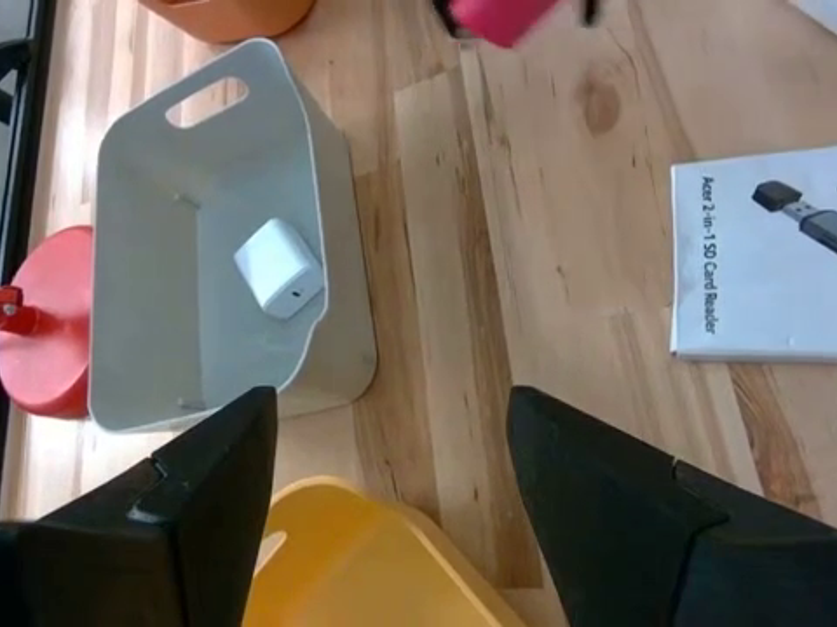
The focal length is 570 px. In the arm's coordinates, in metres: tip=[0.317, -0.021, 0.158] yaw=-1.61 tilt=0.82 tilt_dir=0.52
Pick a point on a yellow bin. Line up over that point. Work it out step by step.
Yellow bin: at (367, 566)
Where the gripper would land: (568, 466)
Gap right in the image ≈ -0.100 m
Gap up in the image ≈ -0.046 m
Image right, in the arm's axes = (cos(yaw), sin(yaw)) = (cos(-1.61), sin(-1.61)) = (-0.039, -0.999)
Image up, in the arm's axes = (-sin(yaw), cos(yaw)) = (0.999, -0.039)
Move = gap right * image right + gap up * image up = -0.100 * (-0.039, -0.999) + (-0.046) * (0.999, -0.039) = (-0.042, 0.102) m
Goal = tip + move = (0.317, -0.021) + (-0.042, 0.102) = (0.275, 0.081) m
Length of the move = sqrt((-0.042)^2 + 0.102^2) = 0.110 m
Lined up to begin with (within 0.02 m)? 0.110 >= 0.02, so no
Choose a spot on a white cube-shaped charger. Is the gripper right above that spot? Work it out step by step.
White cube-shaped charger: at (276, 263)
Where the gripper would land: (568, 466)
Gap right in the image ≈ -0.142 m
Gap up in the image ≈ 0.117 m
Image right, in the arm's axes = (cos(yaw), sin(yaw)) = (cos(-1.61), sin(-1.61)) = (-0.039, -0.999)
Image up, in the arm's axes = (-sin(yaw), cos(yaw)) = (0.999, -0.039)
Move = gap right * image right + gap up * image up = -0.142 * (-0.039, -0.999) + 0.117 * (0.999, -0.039) = (0.122, 0.137) m
Goal = tip + move = (0.317, -0.021) + (0.122, 0.137) = (0.439, 0.116) m
Length of the move = sqrt(0.122^2 + 0.137^2) = 0.183 m
Lined up (within 0.02 m)? 0.183 >= 0.02, so no
